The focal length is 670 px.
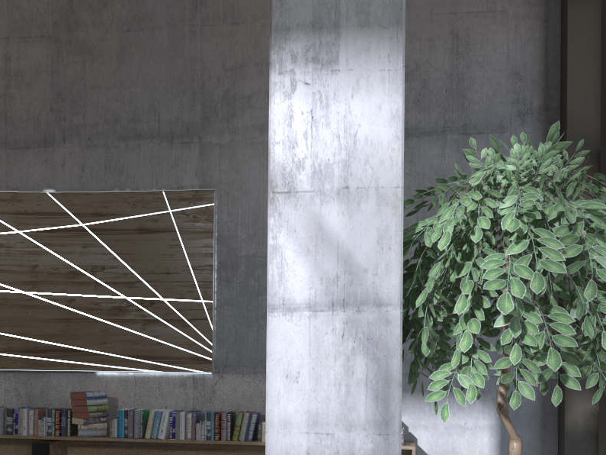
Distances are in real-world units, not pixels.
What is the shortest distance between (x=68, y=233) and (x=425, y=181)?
300cm

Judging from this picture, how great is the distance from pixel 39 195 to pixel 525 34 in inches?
164

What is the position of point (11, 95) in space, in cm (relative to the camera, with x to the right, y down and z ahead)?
(-253, -112, 609)

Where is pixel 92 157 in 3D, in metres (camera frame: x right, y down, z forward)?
(-1.79, -0.58, 5.89)

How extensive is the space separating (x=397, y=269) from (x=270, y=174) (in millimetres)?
481

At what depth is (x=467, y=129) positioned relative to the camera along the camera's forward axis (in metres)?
5.52

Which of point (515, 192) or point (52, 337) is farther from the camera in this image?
point (52, 337)

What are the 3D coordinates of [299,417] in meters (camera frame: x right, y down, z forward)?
(-0.01, 0.56, 1.94)

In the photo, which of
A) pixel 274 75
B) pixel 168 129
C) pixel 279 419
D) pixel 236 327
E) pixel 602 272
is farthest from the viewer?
pixel 168 129

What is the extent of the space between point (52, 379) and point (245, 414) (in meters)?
1.78

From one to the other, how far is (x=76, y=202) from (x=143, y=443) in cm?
211

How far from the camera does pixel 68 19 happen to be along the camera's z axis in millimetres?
6142

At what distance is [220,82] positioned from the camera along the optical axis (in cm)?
586

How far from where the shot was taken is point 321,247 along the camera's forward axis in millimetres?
2027

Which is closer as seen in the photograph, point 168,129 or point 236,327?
point 236,327

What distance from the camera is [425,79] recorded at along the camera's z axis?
18.5ft

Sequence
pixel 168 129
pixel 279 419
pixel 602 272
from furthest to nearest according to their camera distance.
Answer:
pixel 168 129
pixel 279 419
pixel 602 272

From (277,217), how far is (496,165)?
656 mm

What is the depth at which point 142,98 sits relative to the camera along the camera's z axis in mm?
5923

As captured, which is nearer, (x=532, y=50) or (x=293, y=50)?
(x=293, y=50)

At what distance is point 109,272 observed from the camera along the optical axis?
5648 millimetres

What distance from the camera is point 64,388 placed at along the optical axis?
5.54 meters

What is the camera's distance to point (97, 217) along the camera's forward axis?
18.9 feet
